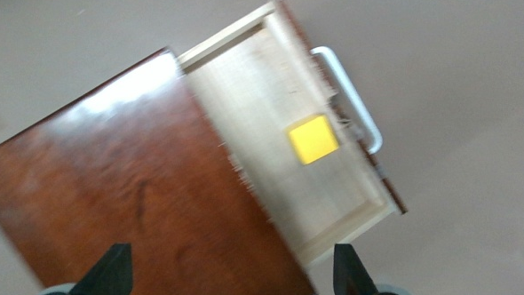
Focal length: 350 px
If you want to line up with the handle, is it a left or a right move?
right

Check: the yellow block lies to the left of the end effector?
no

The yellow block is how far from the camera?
about 457 millimeters

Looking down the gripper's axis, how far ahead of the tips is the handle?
about 313 millimeters

